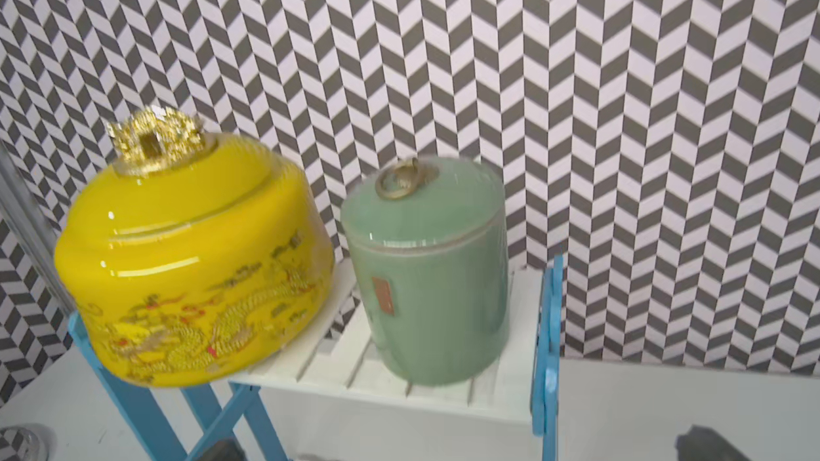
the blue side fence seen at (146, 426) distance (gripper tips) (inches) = 13.6
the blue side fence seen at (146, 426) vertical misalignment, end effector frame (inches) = 8.1 down
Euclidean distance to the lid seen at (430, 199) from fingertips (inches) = 4.4
